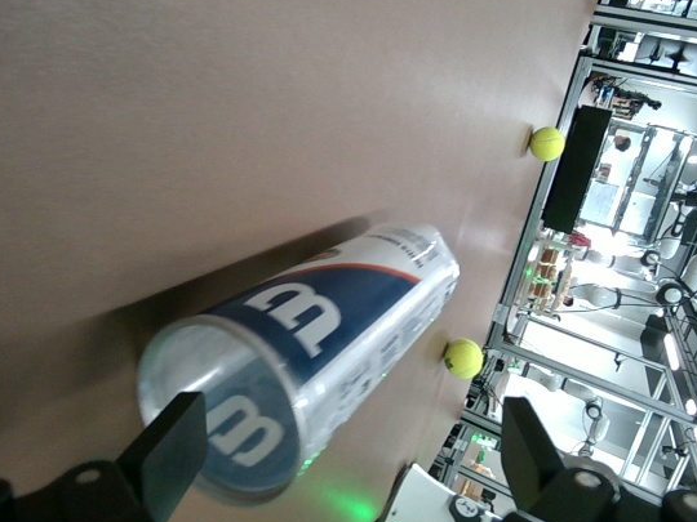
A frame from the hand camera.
how far ahead of the gripper tips is the can at (324, 338) along its axis
Give it in centimeters. Answer: About 2.9 cm along the axis.
Distance and direction, both horizontal and vertical, from the gripper's aim to the can at (324, 338) in centimeters? Answer: Move 1.3 cm left and 2.0 cm up to align with the can at (324, 338).
